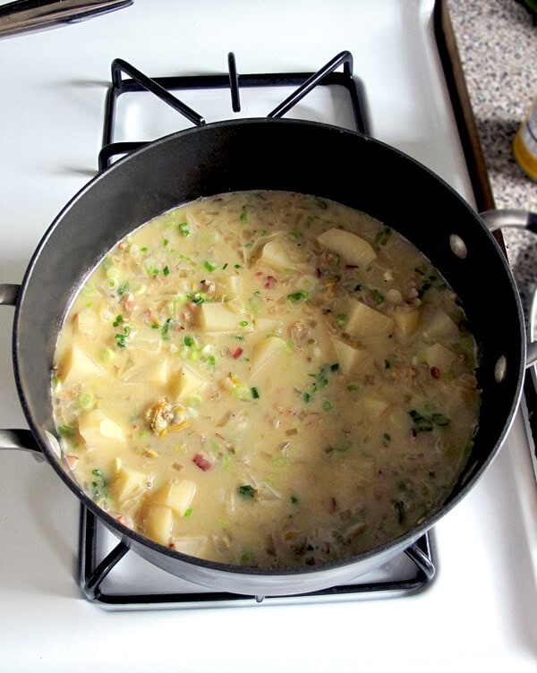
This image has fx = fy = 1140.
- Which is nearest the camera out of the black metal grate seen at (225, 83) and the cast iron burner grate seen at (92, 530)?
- The cast iron burner grate.
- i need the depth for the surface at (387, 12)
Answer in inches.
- 38.3 inches.
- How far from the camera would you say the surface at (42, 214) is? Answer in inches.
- 34.4 inches.
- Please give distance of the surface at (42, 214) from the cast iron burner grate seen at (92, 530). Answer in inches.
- 10.1 inches.
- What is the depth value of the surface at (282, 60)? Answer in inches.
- 37.3 inches.
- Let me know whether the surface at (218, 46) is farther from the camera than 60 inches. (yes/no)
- No.
